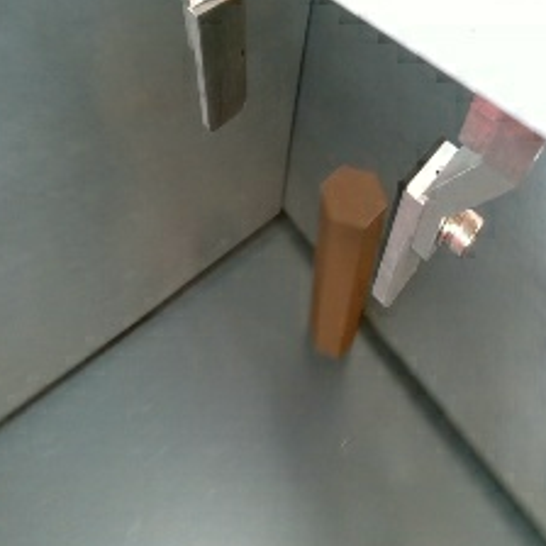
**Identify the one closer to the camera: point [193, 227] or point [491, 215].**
point [491, 215]

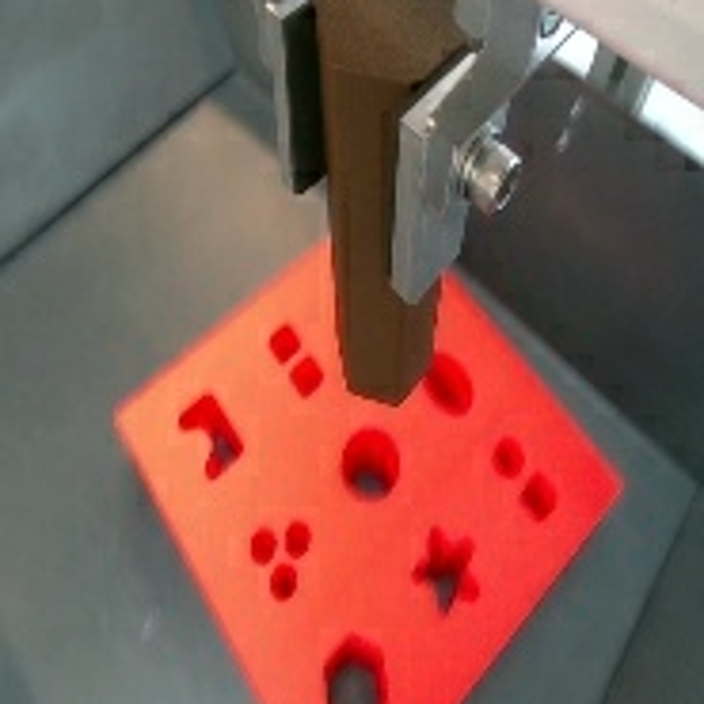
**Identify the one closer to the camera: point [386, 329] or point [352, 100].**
point [352, 100]

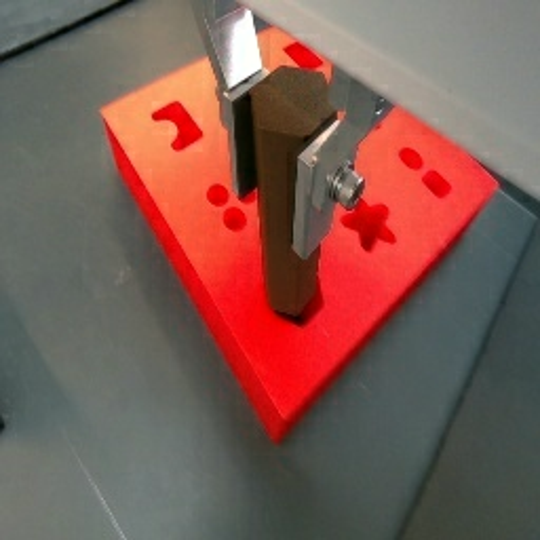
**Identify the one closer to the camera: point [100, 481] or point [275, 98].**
point [275, 98]

